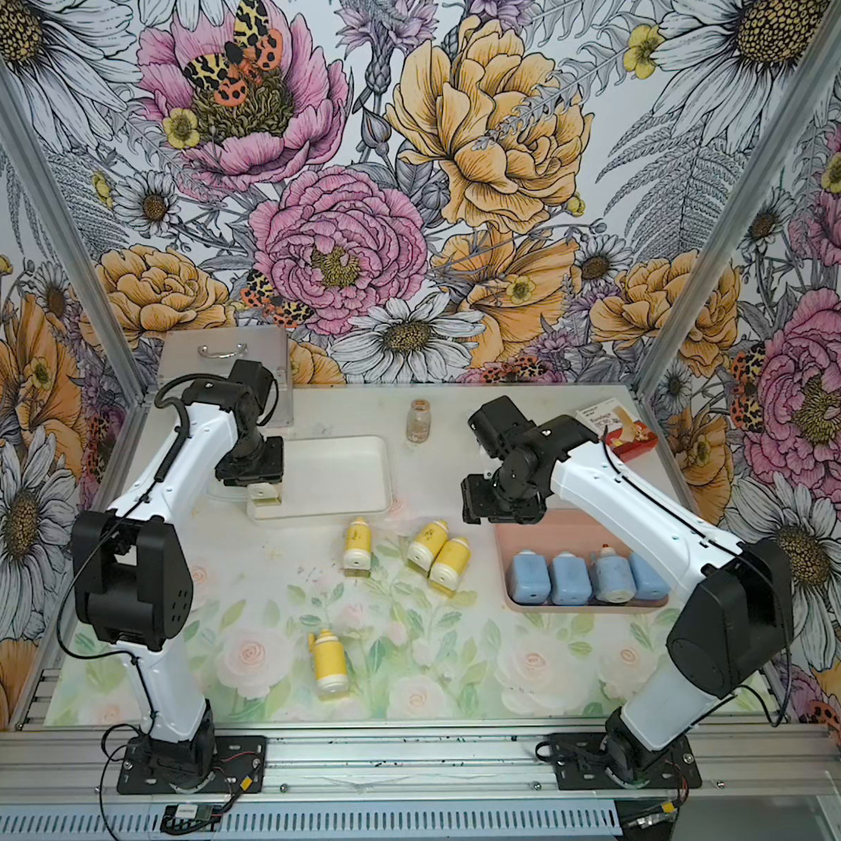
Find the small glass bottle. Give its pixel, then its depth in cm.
(418, 425), 112.7 cm
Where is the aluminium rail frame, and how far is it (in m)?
(828, 758), 0.783 m
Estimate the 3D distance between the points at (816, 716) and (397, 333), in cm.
96.7
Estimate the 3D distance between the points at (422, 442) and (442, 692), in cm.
49.3
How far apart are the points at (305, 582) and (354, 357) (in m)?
0.524
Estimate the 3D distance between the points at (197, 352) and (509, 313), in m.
0.646
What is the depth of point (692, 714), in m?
0.558
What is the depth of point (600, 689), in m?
0.827
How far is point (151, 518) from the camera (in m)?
0.502
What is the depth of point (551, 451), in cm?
58.5
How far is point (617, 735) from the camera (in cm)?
67.4
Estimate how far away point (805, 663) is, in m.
0.825
